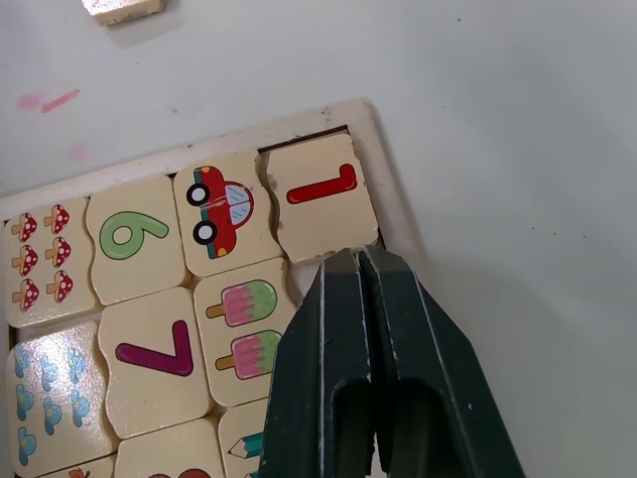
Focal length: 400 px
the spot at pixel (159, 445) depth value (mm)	102
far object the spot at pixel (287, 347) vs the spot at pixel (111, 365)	spot at pixel (111, 365)
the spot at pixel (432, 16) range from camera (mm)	130
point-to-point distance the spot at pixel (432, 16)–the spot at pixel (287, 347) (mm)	120
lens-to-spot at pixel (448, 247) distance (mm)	110
